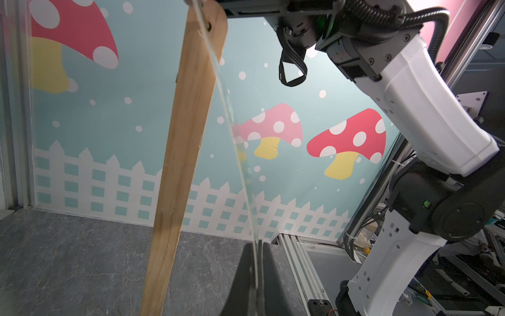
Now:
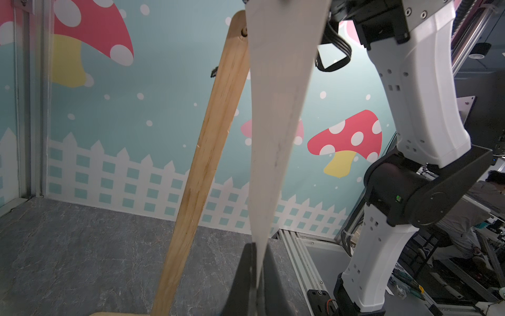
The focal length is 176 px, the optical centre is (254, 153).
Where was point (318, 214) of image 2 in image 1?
[319, 217]
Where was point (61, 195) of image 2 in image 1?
[51, 204]
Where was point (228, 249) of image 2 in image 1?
[225, 257]
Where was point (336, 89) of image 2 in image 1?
[336, 87]
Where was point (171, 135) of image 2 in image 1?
[162, 140]
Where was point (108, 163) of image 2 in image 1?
[97, 171]
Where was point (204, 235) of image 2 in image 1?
[200, 243]
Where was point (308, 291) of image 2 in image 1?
[308, 301]
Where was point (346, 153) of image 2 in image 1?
[347, 154]
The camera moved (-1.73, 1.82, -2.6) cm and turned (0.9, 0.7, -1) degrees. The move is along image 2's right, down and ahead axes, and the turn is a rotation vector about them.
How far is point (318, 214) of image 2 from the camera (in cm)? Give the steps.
In image 1: (319, 217)
Lens distortion: small
Corrected for the turn = (319, 217) rotated by (-0.9, -0.7, 1) degrees = (316, 221)
Shift in y = 221 − 214 = 7 px, too small to triangulate
Estimated depth ≈ 68.6 cm
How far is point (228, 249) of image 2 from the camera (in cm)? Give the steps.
In image 1: (225, 257)
Lens distortion: small, but non-square pixels can throw off triangulation
Estimated depth ≈ 51.3 cm
